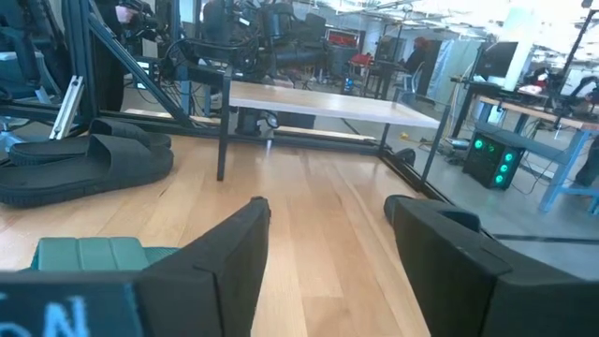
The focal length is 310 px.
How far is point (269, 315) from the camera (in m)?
0.290
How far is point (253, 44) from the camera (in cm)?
67.5
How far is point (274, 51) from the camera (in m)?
0.674
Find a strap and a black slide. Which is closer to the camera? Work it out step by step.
Strap: at (105, 126), depth ≈ 52.6 cm
Black slide: at (119, 164), depth ≈ 42.7 cm
Compare the depths: 42.7 < 52.6
Closer to the camera: black slide
